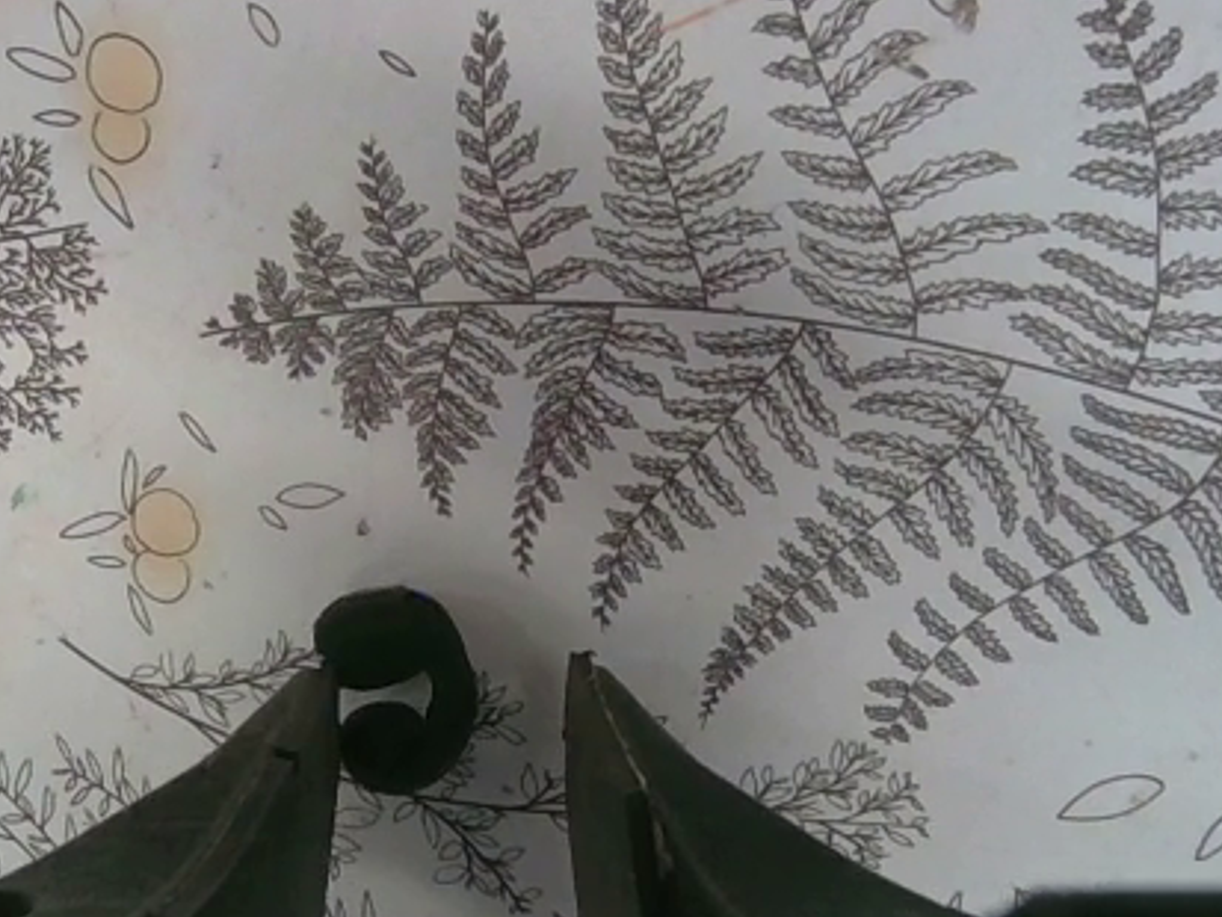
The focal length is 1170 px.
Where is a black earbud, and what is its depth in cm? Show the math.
Pixel: (397, 631)
Edges: (377, 590), (425, 785)
Span in the image = √((425 − 377)² + (785 − 590)²) = 201 px
Physical span ≈ 2.8 cm
Distance from the camera = focal length × physical span / span in the image = 1170 × 2.8 / 201 = 16.3 cm
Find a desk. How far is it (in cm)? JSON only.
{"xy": [936, 176], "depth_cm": 13.4}
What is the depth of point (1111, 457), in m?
0.14
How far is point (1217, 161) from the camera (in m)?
0.13
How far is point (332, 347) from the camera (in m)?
0.15
